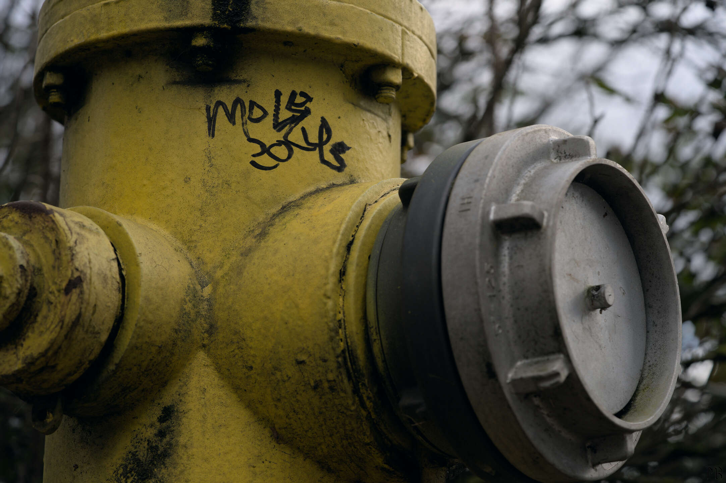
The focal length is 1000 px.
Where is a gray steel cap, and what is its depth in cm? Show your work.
Position in the image: (558, 303)
Edges: (529, 128), (587, 477)
Size in pixels = sqrt((587 - 529)^2 + (477 - 128)^2) = 354 px
Physical size: about 17.5 cm
Depth = focal length * physical size / size in pixels = 1000 * 17.5 / 354 = 49.4 cm
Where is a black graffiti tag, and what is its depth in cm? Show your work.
Position in the image: (284, 127)
Edges: (207, 107), (349, 149)
Size in pixels = sqrt((349 - 207)^2 + (149 - 107)^2) = 148 px
Physical size: about 8.9 cm
Depth = focal length * physical size / size in pixels = 1000 * 8.9 / 148 = 60.1 cm
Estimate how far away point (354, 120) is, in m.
0.623
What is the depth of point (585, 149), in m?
0.527
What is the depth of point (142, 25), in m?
0.581
